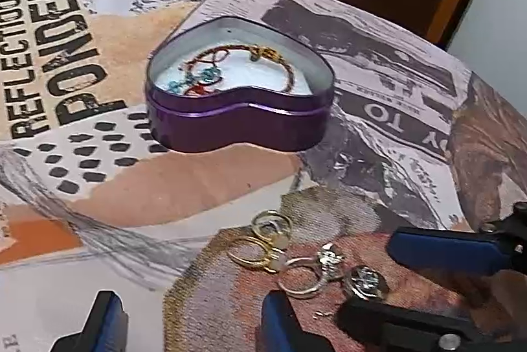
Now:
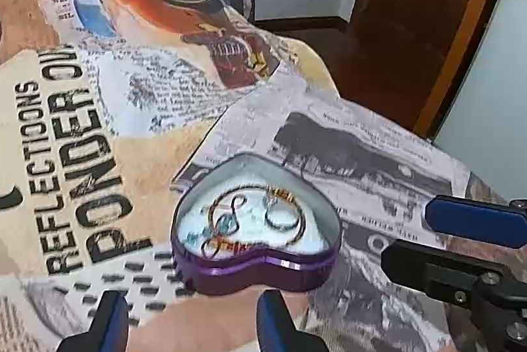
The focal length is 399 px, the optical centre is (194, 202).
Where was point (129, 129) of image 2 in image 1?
[109, 8]
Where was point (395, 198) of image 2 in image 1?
[392, 76]
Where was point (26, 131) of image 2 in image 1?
[2, 18]
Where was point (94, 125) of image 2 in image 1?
[72, 8]
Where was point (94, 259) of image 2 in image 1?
[62, 122]
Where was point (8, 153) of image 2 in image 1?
out of view
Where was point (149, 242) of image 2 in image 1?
[123, 103]
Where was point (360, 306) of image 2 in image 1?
[359, 170]
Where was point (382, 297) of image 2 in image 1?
[384, 164]
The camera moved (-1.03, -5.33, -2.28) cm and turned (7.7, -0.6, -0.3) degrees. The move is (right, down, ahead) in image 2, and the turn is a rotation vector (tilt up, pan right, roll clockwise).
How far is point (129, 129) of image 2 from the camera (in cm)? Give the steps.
In image 1: (109, 8)
Lens distortion: too large to triangulate
Estimated depth ~ 32.7 cm
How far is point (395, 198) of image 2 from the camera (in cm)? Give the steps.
In image 1: (392, 76)
Lens distortion: too large to triangulate
Estimated depth ~ 28.6 cm
